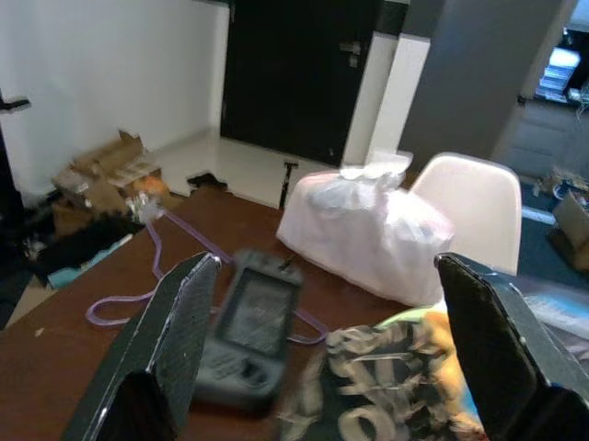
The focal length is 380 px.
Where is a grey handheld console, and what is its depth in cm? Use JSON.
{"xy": [244, 354], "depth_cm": 35.9}
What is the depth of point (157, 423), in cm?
7.0
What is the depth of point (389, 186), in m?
0.550
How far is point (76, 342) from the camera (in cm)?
36.7
